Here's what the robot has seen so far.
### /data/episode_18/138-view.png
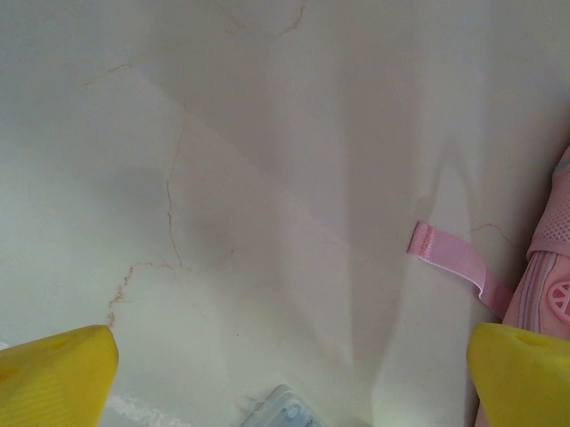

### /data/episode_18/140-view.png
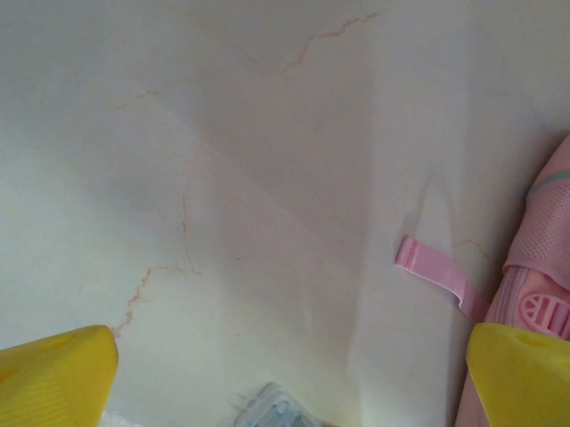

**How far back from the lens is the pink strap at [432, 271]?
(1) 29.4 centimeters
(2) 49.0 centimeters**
1

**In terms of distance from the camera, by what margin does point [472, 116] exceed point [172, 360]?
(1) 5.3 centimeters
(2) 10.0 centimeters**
2

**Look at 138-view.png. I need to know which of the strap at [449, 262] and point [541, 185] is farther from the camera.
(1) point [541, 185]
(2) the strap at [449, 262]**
1

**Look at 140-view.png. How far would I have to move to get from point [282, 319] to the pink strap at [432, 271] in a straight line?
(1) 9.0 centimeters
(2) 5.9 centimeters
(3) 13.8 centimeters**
3

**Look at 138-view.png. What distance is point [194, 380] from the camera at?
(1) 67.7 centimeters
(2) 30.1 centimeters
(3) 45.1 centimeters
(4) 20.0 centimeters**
4

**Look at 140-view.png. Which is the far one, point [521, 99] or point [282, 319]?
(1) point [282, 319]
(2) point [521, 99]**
2

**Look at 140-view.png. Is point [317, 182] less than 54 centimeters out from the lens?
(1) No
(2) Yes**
2

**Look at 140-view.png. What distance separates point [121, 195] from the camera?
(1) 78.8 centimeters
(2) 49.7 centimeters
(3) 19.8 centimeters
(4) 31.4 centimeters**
3

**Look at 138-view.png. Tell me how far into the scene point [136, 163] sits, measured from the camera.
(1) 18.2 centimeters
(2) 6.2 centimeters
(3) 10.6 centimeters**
1

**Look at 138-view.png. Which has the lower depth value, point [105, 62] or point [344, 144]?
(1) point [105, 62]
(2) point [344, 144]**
1

